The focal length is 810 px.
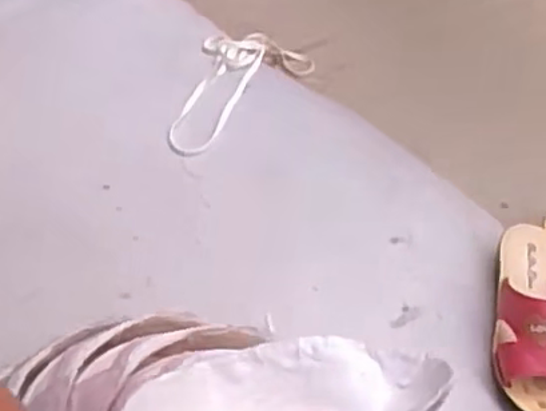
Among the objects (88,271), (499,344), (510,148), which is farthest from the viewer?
(510,148)

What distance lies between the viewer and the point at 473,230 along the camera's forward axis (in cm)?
90.8

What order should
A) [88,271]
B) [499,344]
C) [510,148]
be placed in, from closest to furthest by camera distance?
[499,344] < [88,271] < [510,148]

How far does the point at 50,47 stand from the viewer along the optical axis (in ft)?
3.57

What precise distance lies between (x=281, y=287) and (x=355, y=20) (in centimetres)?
45.8

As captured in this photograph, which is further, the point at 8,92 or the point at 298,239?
the point at 8,92

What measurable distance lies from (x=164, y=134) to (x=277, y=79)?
0.572 feet

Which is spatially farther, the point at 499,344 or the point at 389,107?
the point at 389,107

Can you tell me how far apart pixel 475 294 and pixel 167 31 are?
557 millimetres

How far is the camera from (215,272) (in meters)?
0.90

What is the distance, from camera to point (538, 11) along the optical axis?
1.20 meters

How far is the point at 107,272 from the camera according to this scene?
0.89 metres

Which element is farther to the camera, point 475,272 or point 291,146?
point 291,146

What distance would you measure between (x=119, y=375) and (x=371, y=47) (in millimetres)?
704

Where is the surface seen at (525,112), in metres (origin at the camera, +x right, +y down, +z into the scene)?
(0.332, -0.122, 1.046)

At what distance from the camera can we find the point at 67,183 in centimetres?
97.4

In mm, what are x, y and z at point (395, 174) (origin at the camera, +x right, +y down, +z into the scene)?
(150, -38, 978)

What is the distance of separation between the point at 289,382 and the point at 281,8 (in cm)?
75.7

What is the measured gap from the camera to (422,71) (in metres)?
1.10

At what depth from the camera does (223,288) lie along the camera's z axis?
2.889 feet

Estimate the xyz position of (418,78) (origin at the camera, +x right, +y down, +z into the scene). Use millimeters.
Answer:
(198, -173, 1086)

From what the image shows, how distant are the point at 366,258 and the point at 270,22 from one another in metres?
0.42

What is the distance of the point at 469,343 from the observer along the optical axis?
813 mm
